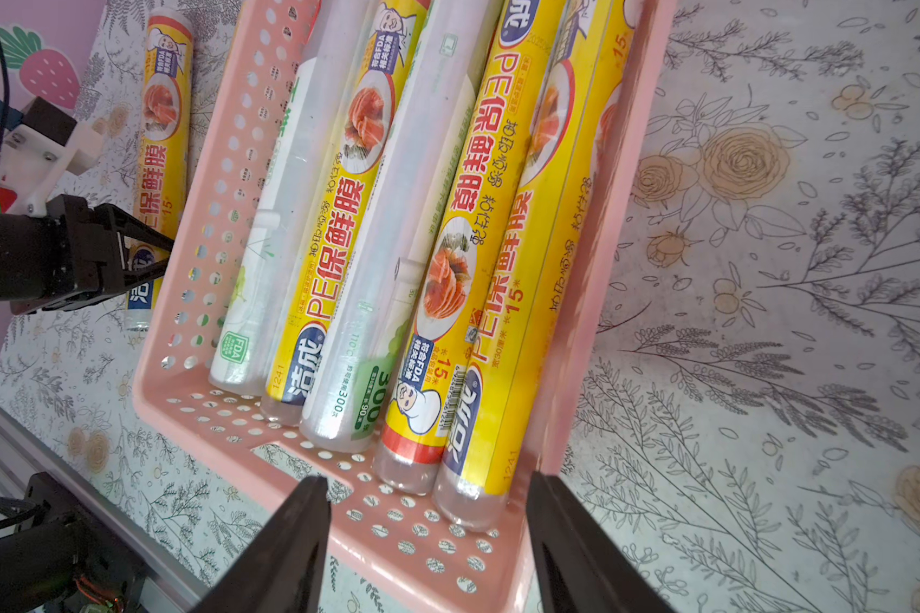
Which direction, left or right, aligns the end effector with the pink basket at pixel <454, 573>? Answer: Right
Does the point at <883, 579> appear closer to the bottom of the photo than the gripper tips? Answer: Yes
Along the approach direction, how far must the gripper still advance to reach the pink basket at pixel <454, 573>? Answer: 0.031m
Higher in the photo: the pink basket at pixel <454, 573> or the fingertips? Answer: The fingertips
